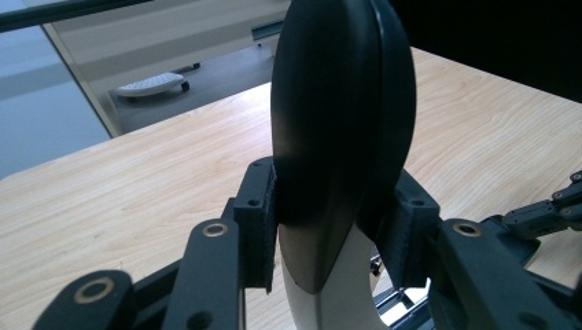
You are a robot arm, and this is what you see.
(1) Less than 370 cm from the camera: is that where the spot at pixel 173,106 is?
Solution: Yes
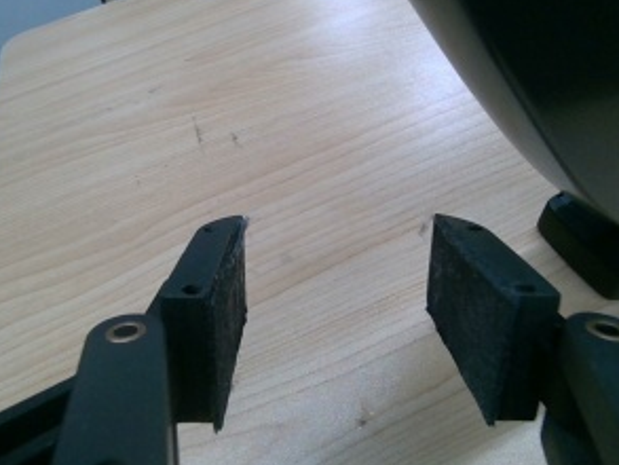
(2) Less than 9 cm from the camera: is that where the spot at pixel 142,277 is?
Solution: No
